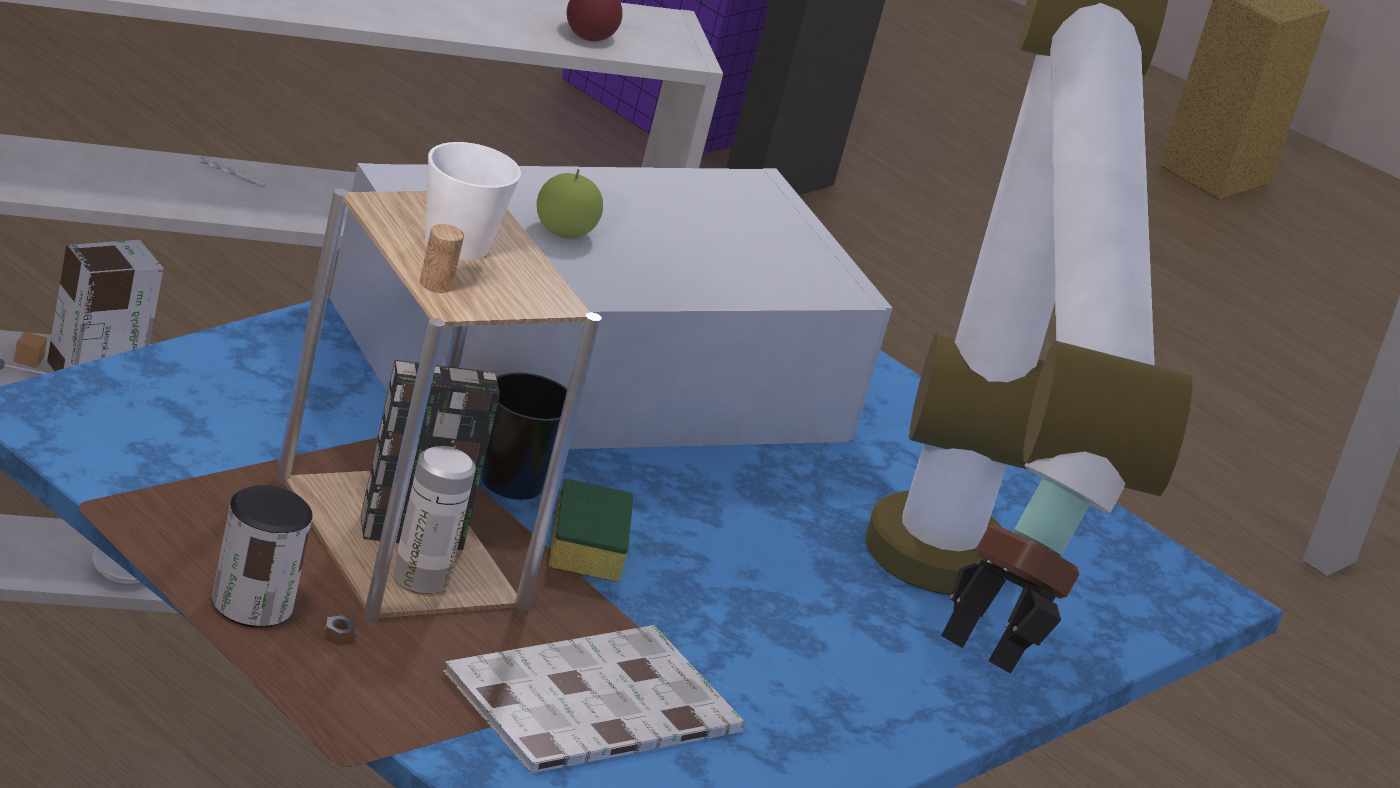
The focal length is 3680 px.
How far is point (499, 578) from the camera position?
3.452 metres

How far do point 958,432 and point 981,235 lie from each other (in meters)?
2.580

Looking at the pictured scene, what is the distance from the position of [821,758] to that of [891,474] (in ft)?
1.787

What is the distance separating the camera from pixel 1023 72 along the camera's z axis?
6.741 metres

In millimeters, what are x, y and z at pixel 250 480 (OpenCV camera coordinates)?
(-429, 83, 3509)

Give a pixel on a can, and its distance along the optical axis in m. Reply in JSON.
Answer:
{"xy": [261, 556], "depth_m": 3.256}

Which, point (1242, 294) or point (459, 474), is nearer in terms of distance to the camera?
point (459, 474)

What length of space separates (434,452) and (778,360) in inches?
20.07

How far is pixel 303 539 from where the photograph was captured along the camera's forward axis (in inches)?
128.79

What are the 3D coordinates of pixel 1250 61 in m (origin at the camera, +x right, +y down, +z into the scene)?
(0.949, -0.573, 6.335)

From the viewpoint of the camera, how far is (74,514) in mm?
3415

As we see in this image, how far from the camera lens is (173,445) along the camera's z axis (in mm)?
3532

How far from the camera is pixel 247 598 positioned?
129.07 inches

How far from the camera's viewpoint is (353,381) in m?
3.715

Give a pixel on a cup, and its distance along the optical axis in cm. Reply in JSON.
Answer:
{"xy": [469, 192], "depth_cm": 326.5}

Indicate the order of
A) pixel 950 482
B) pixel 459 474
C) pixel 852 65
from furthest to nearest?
1. pixel 852 65
2. pixel 950 482
3. pixel 459 474

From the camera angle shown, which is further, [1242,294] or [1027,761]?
[1242,294]

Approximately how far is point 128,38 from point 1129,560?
2.733 meters

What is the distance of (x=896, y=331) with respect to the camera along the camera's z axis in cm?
573.6
